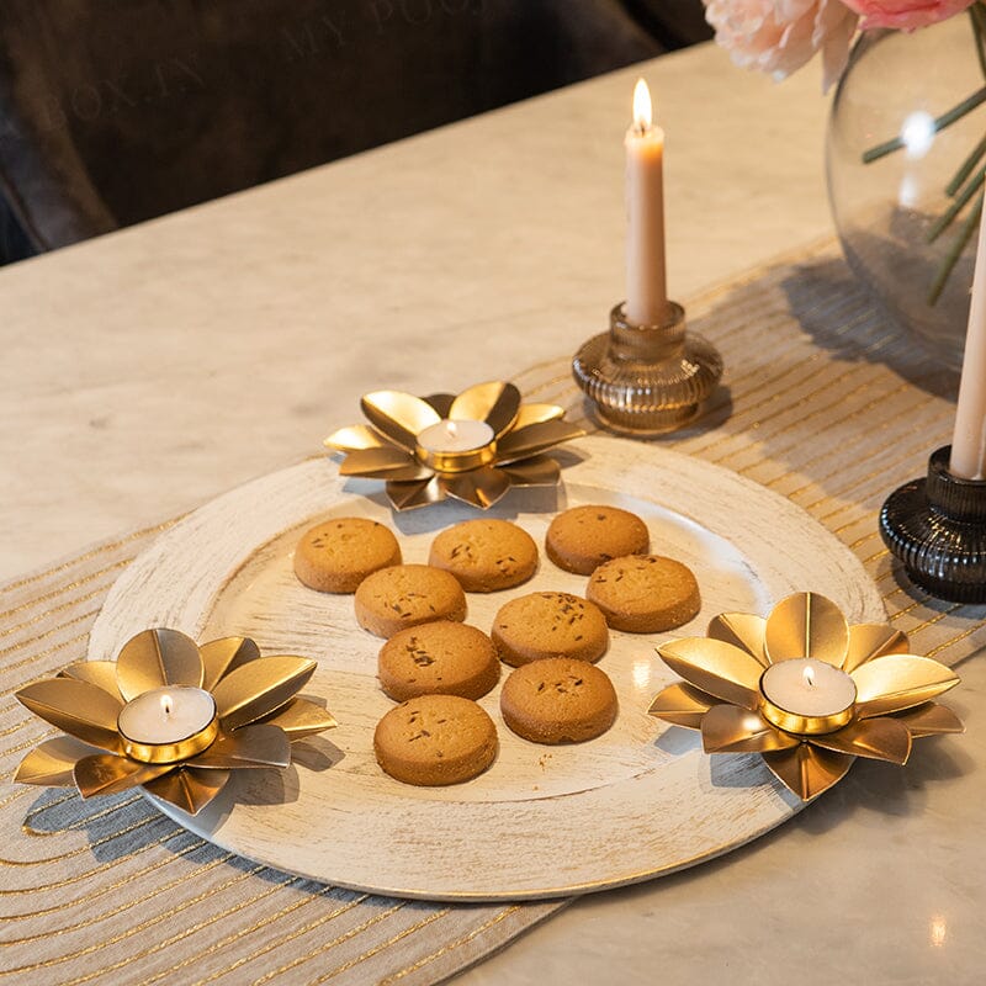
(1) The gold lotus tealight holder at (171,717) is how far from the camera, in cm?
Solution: Roughly 85.1 cm.
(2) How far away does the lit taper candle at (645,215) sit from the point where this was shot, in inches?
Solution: Roughly 42.3 in.
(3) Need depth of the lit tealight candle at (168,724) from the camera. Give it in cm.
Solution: The depth is 84.8 cm.
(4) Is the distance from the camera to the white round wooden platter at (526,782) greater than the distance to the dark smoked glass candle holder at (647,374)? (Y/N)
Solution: N
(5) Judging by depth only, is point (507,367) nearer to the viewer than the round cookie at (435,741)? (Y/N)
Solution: N
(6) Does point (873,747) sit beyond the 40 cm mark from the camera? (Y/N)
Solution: Y
